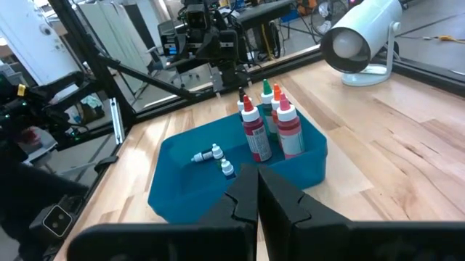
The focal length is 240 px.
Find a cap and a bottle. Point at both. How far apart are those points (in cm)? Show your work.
Cap: pixel (216, 151), depth ≈ 41.6 cm
Bottle: pixel (254, 125), depth ≈ 37.7 cm
Gap in the image plane ≈ 7.7 cm
Depth gap = 41.6 - 37.7 = 3.9 cm
Total distance = √(gap in the image plane² + depth gap²) = √(7.7² + 3.9²) = 8.6 cm
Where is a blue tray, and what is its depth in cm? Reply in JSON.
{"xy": [189, 183], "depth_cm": 43.1}
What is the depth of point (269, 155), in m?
0.41
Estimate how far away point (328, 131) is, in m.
0.43
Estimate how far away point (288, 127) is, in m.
0.35
